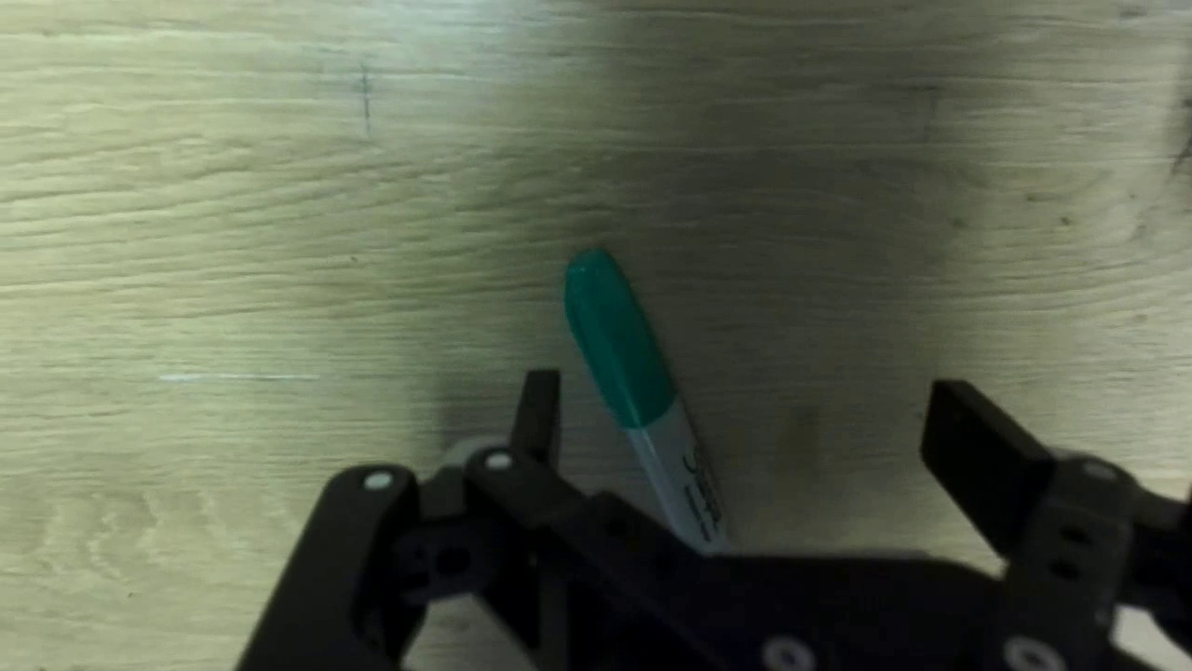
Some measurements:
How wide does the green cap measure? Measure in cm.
Approx. 2.1cm.
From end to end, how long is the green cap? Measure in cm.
Approx. 5.3cm.
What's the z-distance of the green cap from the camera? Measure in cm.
Approx. 19.3cm.
